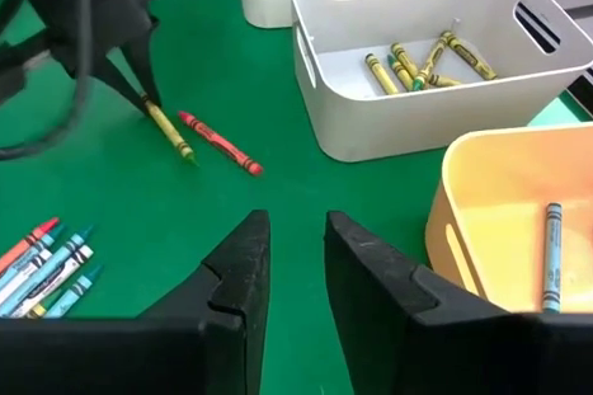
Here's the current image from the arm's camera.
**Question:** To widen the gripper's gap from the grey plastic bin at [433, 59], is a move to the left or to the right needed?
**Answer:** Left.

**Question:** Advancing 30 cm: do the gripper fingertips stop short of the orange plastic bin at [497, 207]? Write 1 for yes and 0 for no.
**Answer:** 0

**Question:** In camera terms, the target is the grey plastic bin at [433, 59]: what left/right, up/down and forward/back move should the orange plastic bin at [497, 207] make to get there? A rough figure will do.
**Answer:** 1 cm left, 13 cm up, 8 cm forward.

